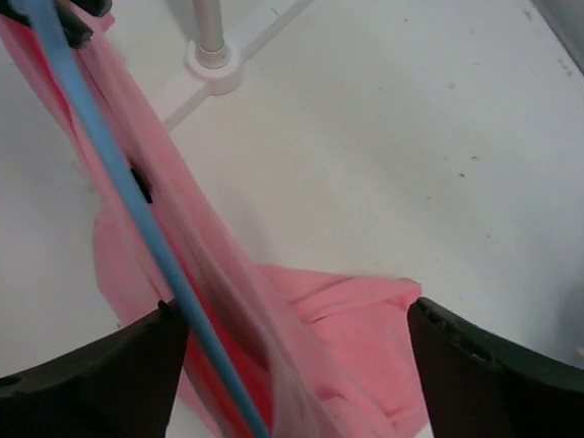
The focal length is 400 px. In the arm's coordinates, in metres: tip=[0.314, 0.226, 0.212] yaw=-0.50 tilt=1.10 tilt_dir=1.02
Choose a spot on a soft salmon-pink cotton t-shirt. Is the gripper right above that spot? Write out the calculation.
Soft salmon-pink cotton t-shirt: at (321, 337)
Where the gripper would land: (272, 337)
Error right in the picture ≈ 0.044 m
Error up in the picture ≈ -0.001 m
Picture right, in the arm's axes = (cos(yaw), sin(yaw)) = (cos(-0.50), sin(-0.50)) = (0.878, -0.479)
Picture up, in the arm's axes = (-sin(yaw), cos(yaw)) = (0.479, 0.878)
Move = error right * picture right + error up * picture up = 0.044 * (0.878, -0.479) + (-0.001) * (0.479, 0.878) = (0.038, -0.022) m
New position = tip + move = (0.314, 0.226) + (0.038, -0.022) = (0.352, 0.204) m
Distance to move = sqrt(0.038^2 + (-0.022)^2) = 0.044 m
Lined up (within 0.02 m)? 0.044 >= 0.02, so no
